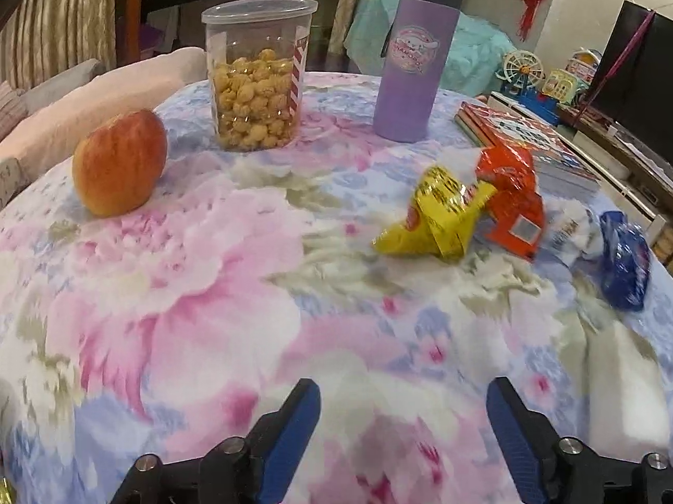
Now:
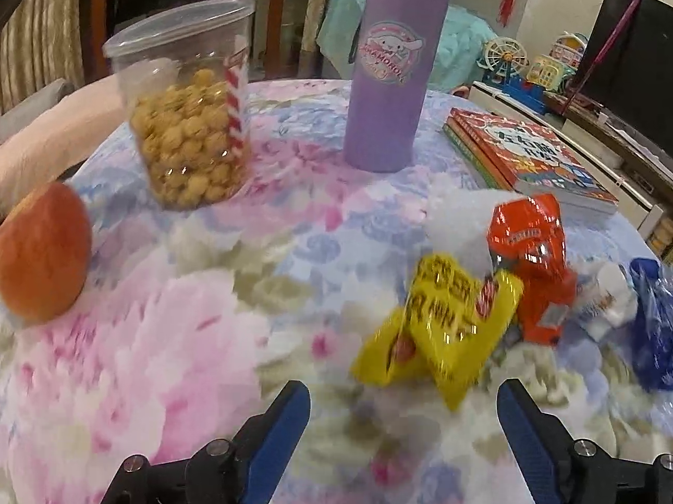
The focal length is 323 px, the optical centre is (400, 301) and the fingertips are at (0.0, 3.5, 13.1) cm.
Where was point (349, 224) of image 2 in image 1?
[375, 168]
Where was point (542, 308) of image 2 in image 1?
[514, 217]
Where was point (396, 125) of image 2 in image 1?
[415, 107]
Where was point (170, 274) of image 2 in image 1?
[233, 187]
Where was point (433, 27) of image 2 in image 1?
[446, 33]
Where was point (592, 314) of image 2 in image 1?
[562, 241]
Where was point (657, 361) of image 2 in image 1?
[620, 281]
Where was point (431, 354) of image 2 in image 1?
[429, 214]
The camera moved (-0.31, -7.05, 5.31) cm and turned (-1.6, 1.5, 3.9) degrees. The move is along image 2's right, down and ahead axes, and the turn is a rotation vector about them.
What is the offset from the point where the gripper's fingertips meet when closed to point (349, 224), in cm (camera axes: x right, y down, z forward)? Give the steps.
In image 1: (375, 168)
Lens distortion: too large to triangulate
Depth by eye ~ 21.0 cm
Right of the camera ~ -3.4 cm
Down from the camera ~ -5.2 cm
From the fingertips = (right, down, depth) - fingertips = (-3.4, -5.2, 21.0) - (0.0, 3.5, 13.1) = (-3.4, -8.7, 7.9) cm
If I closed now, would that point be between the fingertips? no
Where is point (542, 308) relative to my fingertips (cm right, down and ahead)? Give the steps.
In image 1: (514, 217)
Lens distortion: too large to triangulate
Depth by eye ~ 14.7 cm
Right of the camera ~ 7.0 cm
Down from the camera ~ 0.3 cm
From the fingertips = (right, down, depth) - fingertips = (7.0, 0.3, 14.7) - (0.0, 3.5, 13.1) = (7.0, -3.2, 1.6) cm
If I closed now, would that point be between the fingertips? no
